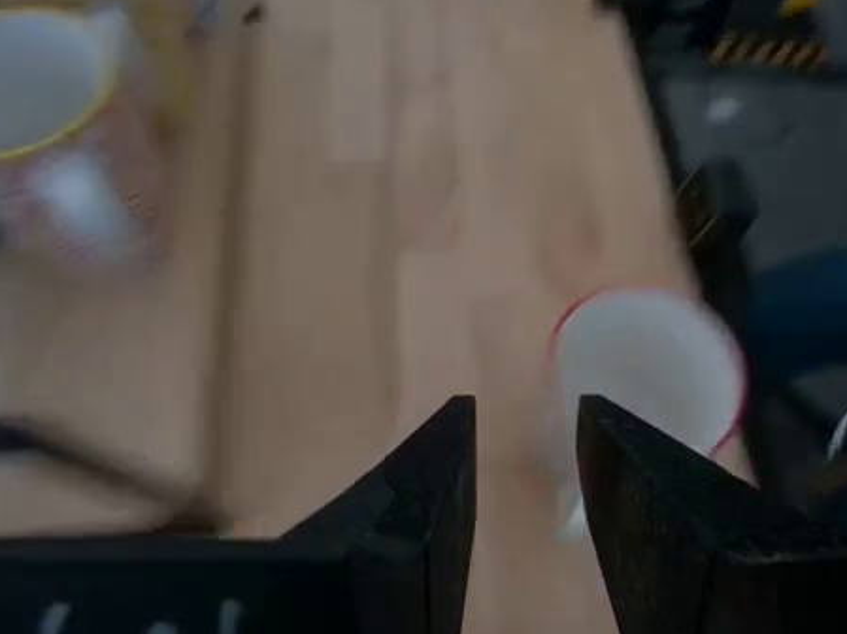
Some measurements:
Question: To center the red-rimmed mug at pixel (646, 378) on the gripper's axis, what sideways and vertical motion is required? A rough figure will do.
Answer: Move the gripper 65 mm right and 64 mm down.

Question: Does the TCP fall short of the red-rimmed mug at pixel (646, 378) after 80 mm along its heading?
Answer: yes

